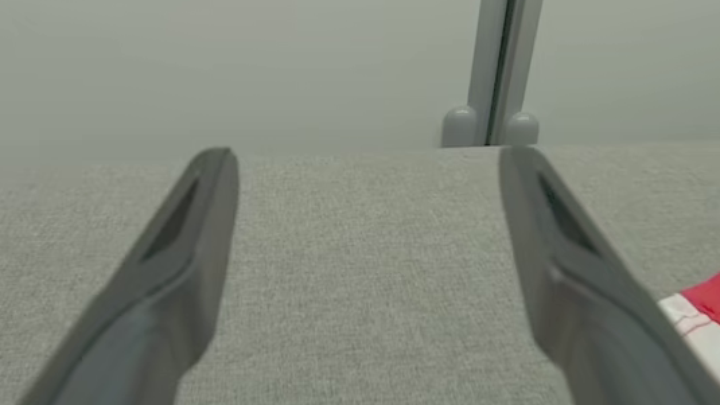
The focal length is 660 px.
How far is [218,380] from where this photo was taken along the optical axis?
254 mm

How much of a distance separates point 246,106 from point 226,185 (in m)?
0.638

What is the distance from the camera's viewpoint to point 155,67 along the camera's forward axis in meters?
0.682

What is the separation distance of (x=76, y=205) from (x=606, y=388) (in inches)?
13.42

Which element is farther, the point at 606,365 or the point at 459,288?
the point at 459,288

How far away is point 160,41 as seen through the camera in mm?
665

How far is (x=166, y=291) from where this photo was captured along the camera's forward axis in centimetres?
7.9

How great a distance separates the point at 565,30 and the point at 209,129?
15.93 inches

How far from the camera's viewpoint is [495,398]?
0.247 metres

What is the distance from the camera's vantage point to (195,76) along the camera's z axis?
69.2 cm

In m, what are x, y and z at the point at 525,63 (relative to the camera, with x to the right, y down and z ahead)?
(0.184, -0.154, 0.716)

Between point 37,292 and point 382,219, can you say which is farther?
point 382,219

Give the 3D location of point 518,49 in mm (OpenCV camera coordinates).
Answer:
(174, -168, 706)

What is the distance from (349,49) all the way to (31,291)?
46.6 cm

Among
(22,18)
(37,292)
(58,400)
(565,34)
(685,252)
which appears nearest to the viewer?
(58,400)

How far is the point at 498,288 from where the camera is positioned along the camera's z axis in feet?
0.978

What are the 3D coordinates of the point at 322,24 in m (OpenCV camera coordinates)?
(-0.040, -0.185, 0.674)

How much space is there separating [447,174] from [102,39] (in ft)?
1.425

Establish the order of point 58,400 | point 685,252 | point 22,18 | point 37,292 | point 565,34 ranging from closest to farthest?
point 58,400 → point 37,292 → point 685,252 → point 22,18 → point 565,34

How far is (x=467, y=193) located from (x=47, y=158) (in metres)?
0.529

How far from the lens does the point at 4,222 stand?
34.5cm

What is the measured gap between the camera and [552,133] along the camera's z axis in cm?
76.6
